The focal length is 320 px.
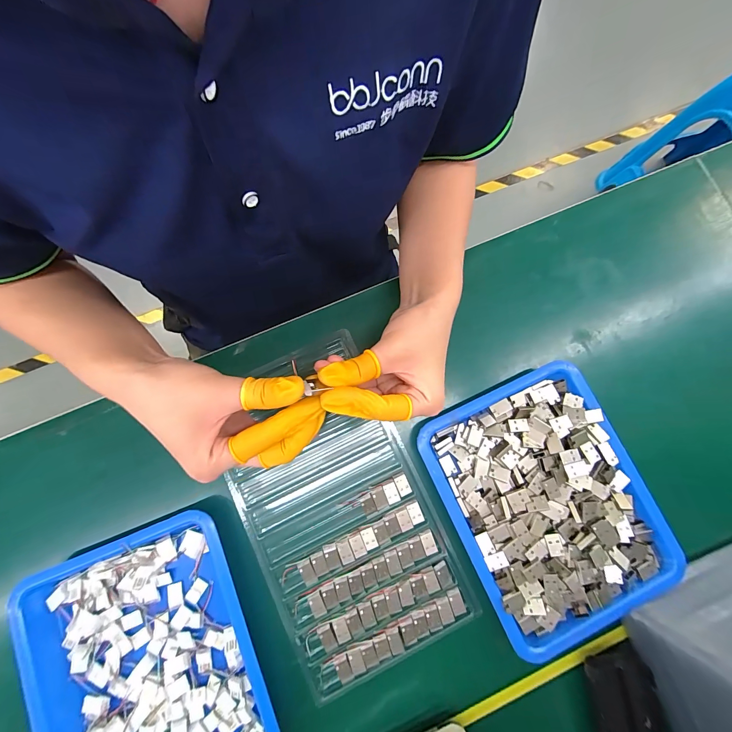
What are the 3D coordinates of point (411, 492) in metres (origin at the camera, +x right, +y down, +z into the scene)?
(0.043, 0.120, 0.305)

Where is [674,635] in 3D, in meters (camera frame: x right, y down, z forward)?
(0.240, 0.209, 0.250)

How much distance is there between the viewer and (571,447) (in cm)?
29.1

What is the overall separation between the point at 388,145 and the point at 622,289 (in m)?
0.31

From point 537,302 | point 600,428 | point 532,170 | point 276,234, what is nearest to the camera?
point 276,234

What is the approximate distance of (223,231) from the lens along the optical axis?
0.21 metres

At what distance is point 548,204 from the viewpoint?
1.27 m

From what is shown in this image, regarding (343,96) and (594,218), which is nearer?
(343,96)

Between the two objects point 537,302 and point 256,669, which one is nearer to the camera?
point 256,669

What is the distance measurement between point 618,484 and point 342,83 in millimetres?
372

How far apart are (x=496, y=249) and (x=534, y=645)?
1.233ft

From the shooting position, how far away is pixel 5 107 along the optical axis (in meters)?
0.14

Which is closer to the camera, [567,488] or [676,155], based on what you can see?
[567,488]

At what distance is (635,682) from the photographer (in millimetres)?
279

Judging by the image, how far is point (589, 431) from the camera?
296mm

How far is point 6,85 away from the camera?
131mm

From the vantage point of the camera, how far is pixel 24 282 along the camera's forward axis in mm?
248

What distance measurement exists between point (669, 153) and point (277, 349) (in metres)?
1.74

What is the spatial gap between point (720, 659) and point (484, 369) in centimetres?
26.1

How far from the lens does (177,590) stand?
0.939 feet

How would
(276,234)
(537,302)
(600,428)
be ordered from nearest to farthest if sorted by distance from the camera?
(276,234) < (600,428) < (537,302)

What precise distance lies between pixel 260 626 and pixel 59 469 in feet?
0.81

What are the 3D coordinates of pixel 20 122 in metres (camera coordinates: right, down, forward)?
(-0.153, -0.108, 0.143)
